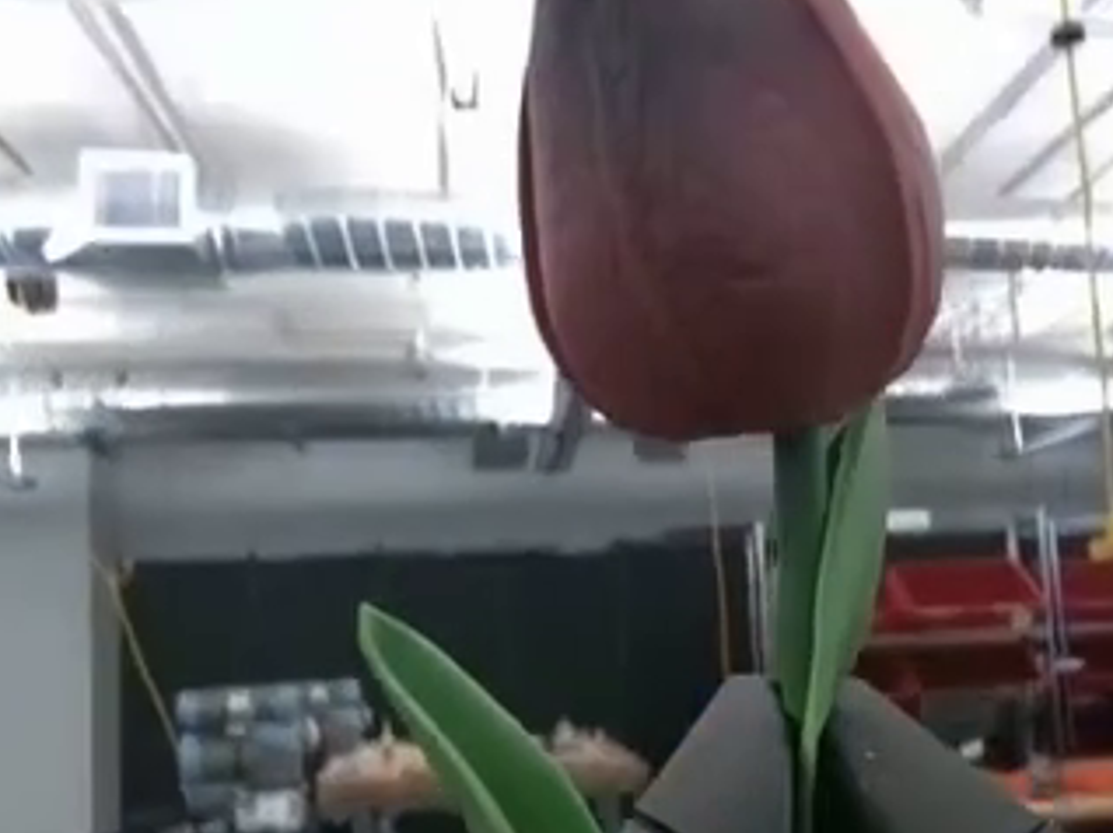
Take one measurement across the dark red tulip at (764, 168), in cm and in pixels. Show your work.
Physical size ≈ 3.4 cm
Edge pixels: (519, 168), (936, 168)
Apparent size = 936 − 519 = 417 px
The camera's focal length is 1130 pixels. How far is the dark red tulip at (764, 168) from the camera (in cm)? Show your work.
Depth = focal length × physical size ÷ apparent size = 1130 × 3.4 ÷ 417 = 9.2 cm
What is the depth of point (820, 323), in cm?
9.1
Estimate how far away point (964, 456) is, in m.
5.110
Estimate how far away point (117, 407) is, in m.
4.866
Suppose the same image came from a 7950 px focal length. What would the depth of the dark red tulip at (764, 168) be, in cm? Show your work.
Depth = focal length × physical size ÷ apparent size = 7950 × 3.4 ÷ 417 = 64.8 cm
